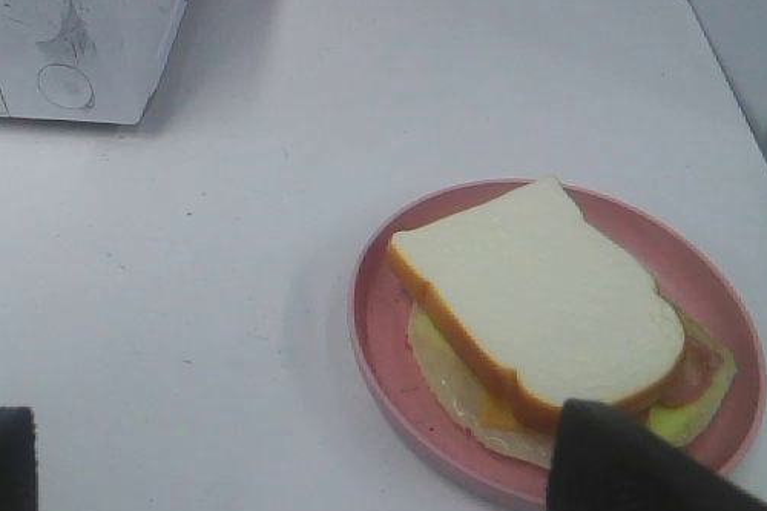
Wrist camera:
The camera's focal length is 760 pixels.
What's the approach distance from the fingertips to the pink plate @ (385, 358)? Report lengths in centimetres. The pink plate @ (385, 358): 25.9 cm.
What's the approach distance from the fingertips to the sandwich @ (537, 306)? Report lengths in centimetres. The sandwich @ (537, 306): 23.1 cm.
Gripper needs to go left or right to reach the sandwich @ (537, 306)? Easy: right.
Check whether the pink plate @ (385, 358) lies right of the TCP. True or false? true
